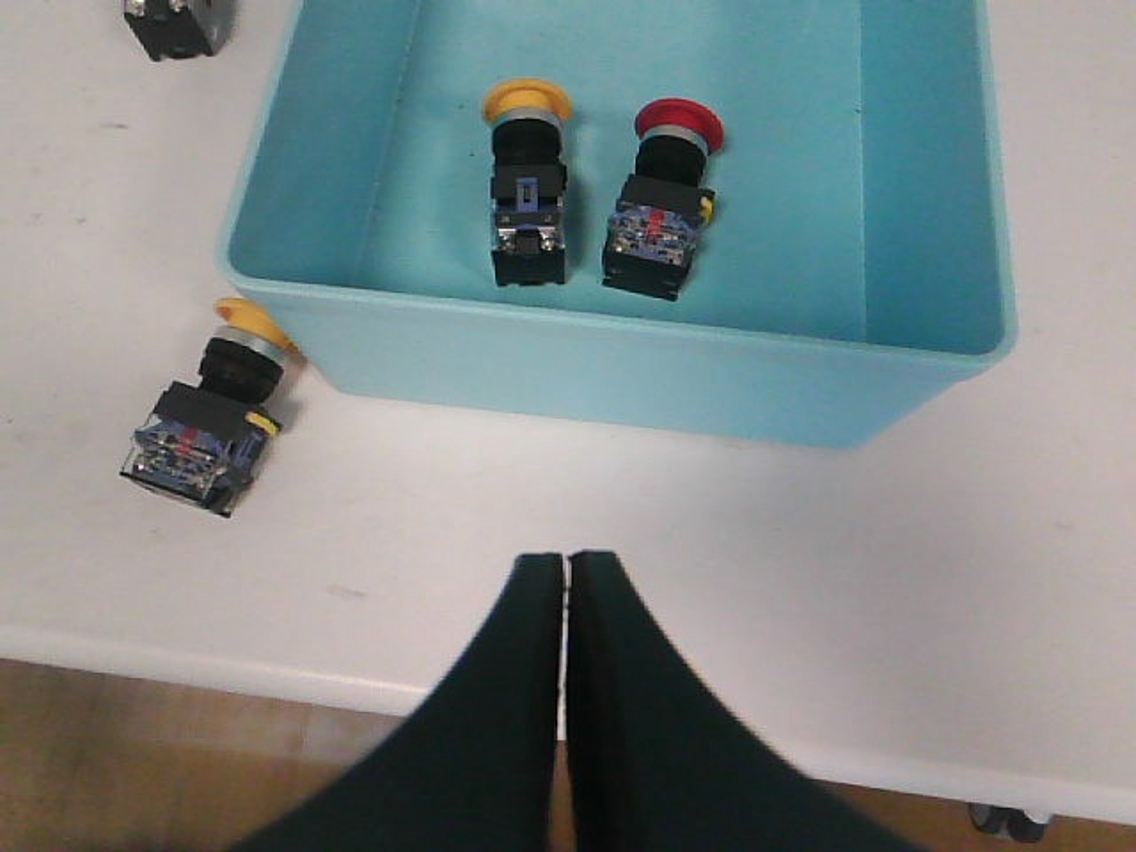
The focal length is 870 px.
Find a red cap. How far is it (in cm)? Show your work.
Location: (668, 110)
Edge pixels: (640, 113), (723, 130)
Size in the image = √((723 − 640)² + (130 − 113)²) = 85 px
Real size ≈ 3.7 cm
Depth = focal length × real size / size in the image = 870 × 3.7 / 85 = 37.9 cm
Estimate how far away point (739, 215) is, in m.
0.40
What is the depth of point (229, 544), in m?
0.34
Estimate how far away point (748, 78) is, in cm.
43.0
